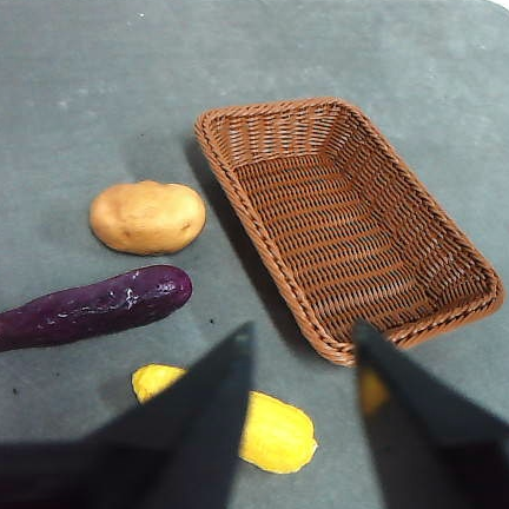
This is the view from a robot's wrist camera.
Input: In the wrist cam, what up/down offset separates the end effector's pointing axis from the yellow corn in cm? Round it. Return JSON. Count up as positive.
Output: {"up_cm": -18}
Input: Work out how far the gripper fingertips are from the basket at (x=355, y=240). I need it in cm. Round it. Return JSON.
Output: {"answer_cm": 41}
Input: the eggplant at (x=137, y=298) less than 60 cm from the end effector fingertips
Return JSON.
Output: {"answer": true}
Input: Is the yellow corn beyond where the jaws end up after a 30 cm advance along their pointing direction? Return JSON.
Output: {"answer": false}
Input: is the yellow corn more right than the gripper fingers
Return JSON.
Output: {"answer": false}
